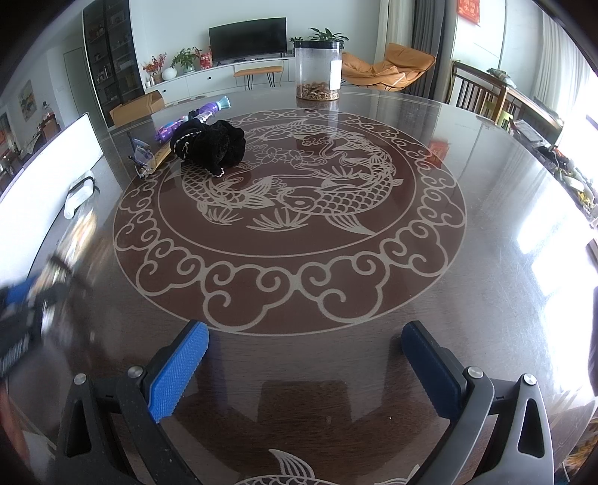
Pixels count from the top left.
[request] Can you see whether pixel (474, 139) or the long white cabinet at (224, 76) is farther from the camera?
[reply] long white cabinet at (224, 76)
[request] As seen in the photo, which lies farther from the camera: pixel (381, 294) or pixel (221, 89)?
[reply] pixel (221, 89)
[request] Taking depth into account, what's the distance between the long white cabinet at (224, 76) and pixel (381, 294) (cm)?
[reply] 300.6
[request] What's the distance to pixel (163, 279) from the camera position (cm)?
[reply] 14.0
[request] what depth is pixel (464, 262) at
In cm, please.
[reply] 14.8
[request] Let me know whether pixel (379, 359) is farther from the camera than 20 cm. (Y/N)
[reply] N
